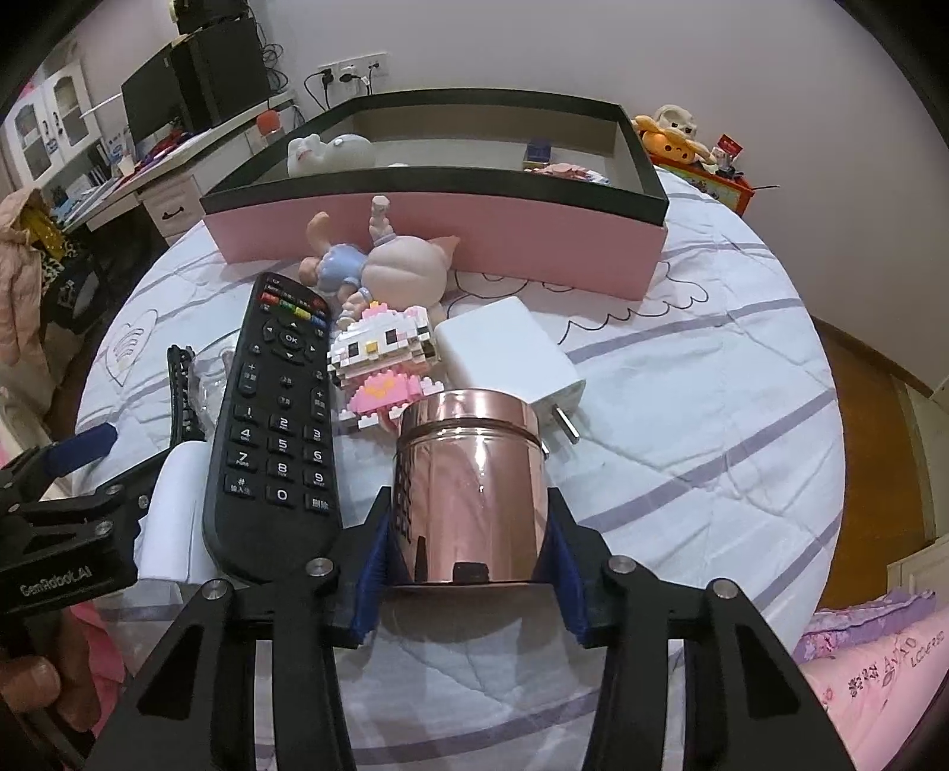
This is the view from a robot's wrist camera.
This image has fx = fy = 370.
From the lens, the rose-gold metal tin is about 3 in away.
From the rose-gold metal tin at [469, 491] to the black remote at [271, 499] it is 2 in.
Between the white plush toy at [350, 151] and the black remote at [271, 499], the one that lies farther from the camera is the white plush toy.
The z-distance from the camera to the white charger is 5 in.
